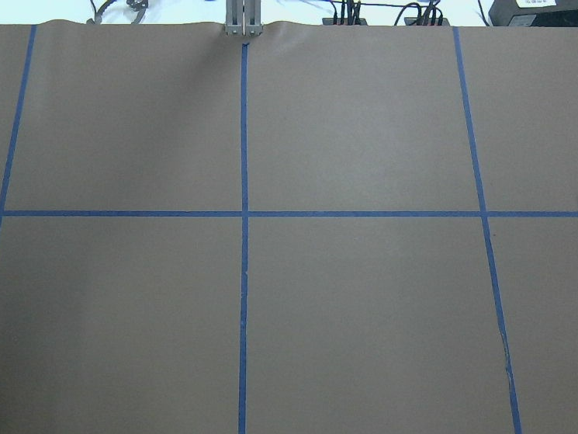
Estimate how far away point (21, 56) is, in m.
1.016
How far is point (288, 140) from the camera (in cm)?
95.0
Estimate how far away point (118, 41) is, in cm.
102.5
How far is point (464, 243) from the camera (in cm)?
88.9
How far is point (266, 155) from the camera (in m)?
0.942
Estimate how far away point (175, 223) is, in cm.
89.1
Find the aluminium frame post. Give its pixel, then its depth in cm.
(243, 18), 98.7 cm
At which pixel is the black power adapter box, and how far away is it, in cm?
(503, 13), 114.2 cm
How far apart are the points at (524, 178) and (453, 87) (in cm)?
21.7
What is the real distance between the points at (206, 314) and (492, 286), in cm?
45.3
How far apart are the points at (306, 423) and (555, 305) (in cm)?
43.5
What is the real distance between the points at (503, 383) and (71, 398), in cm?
63.6
